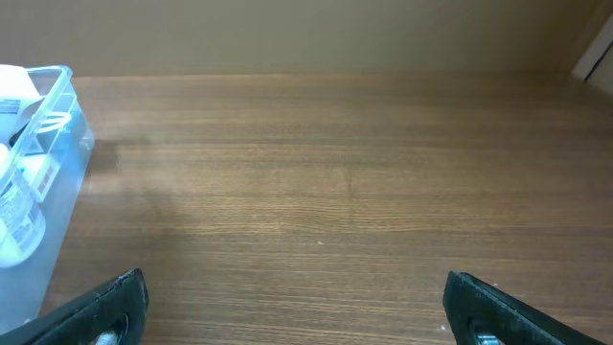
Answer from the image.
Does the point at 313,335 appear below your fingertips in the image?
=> yes
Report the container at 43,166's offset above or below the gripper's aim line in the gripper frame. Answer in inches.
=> 1.8 down
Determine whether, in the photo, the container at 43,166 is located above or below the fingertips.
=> above
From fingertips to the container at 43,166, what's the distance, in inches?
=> 12.7
